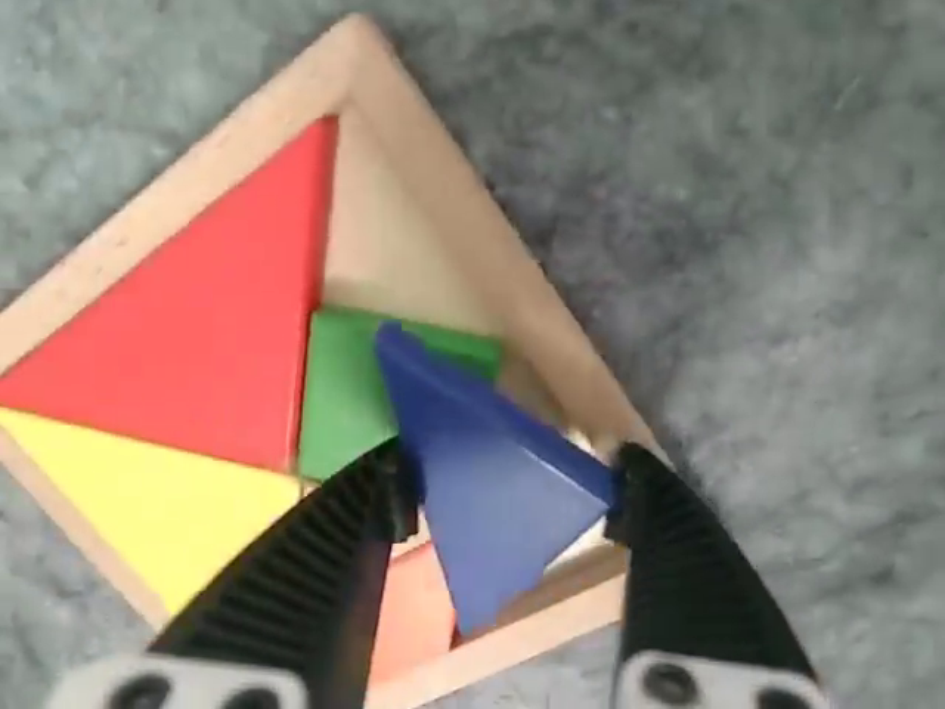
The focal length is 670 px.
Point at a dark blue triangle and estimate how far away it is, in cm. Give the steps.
Pixel: (495, 471)
Edge pixels: (411, 483), (561, 435)
Apparent size = √((561 - 411)² + (483 - 435)²) = 157 px
Actual size ≈ 2.9 cm
Distance from the camera = focal length × actual size / apparent size = 670 × 2.9 / 157 = 12.4 cm
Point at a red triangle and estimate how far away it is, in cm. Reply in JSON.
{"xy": [192, 340], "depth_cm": 13.7}
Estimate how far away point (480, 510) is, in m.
0.120
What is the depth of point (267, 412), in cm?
14.0
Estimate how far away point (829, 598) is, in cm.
13.5
